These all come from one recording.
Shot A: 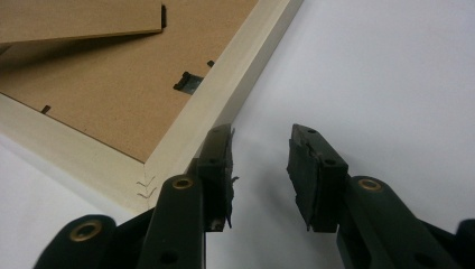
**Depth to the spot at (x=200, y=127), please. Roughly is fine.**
approximately 12 centimeters

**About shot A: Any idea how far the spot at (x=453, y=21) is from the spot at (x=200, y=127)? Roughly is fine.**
approximately 18 centimeters

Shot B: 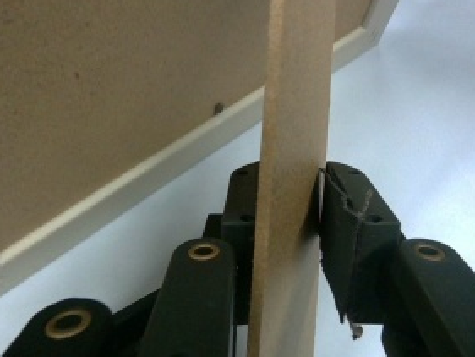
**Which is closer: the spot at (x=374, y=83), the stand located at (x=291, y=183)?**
the stand located at (x=291, y=183)

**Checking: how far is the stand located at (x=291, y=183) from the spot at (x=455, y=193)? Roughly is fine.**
approximately 14 centimeters

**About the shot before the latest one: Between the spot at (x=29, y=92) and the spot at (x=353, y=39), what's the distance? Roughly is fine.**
approximately 25 centimeters

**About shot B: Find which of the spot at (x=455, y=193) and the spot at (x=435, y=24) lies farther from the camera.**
the spot at (x=435, y=24)

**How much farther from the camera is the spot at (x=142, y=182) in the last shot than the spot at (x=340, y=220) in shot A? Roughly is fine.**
10 centimeters

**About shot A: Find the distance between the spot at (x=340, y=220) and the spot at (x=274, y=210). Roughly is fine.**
approximately 5 centimeters

